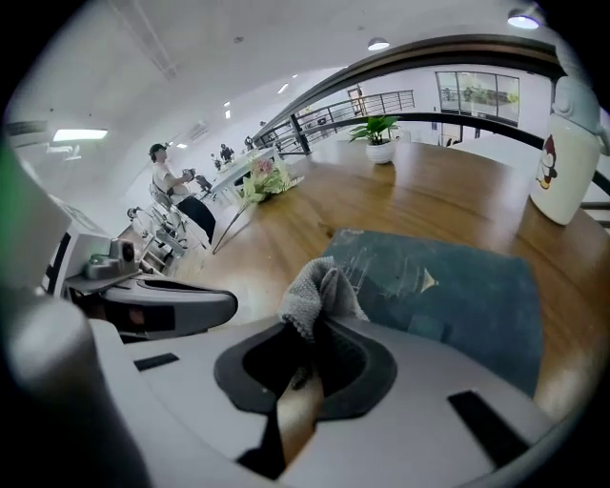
**Distance to the spot at pixel column 294, row 270 exceeds distance to the spot at pixel column 420, row 254 by how much (cm)? Digits only.**
6.7

**From where the camera is, is the spot at pixel column 356, row 251 the more distant one compared to the spot at pixel column 406, row 193? (yes/no)**
No.

**Now determine: the spot at pixel column 318, row 221 or the spot at pixel column 300, row 291, which is farther from the camera?**
spot at pixel column 318, row 221

**What's the length of the vector from the spot at pixel column 420, row 254 to the spot at pixel column 406, row 193 (cm)? Digits only.**
12.1

**Compute the depth of the spot at pixel column 419, row 267 in camera coordinates. (in cm) Digits only.**
10.0

**Say how far the spot at pixel column 318, row 221 is from the spot at pixel column 300, row 291. (in cm) Digits only.**
13.8

